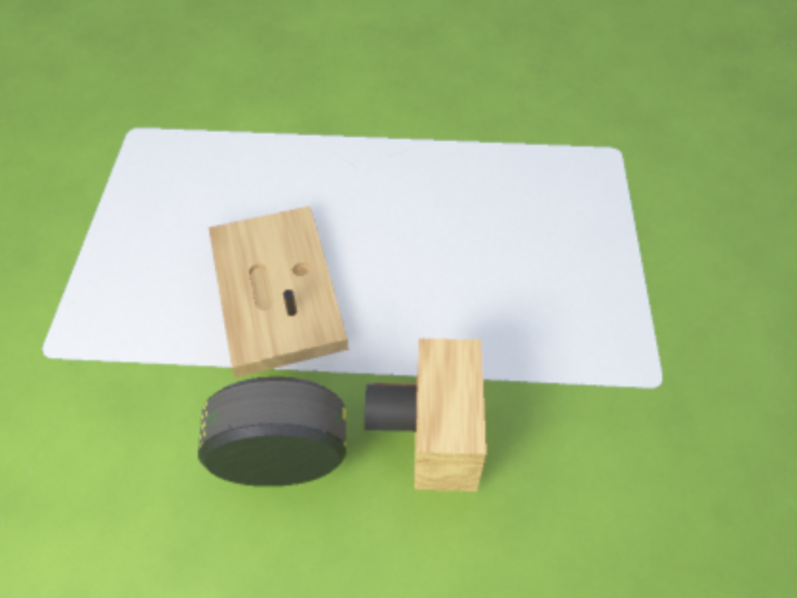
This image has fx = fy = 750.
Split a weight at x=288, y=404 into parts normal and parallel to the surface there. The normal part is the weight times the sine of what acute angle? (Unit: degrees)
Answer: 73
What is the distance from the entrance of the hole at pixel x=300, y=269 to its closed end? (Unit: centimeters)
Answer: 0.6
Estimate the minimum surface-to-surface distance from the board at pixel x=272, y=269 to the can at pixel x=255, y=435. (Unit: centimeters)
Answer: 4.3
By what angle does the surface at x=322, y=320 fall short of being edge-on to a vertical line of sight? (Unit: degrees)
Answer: 90
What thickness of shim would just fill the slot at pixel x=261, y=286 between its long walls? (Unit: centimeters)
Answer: 1.3
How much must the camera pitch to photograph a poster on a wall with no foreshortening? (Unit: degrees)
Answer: 57
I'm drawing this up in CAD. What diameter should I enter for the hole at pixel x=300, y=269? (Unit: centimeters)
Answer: 1.2
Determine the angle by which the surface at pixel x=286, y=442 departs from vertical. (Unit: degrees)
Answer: 2
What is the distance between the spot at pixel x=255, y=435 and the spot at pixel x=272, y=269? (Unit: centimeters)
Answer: 16.9
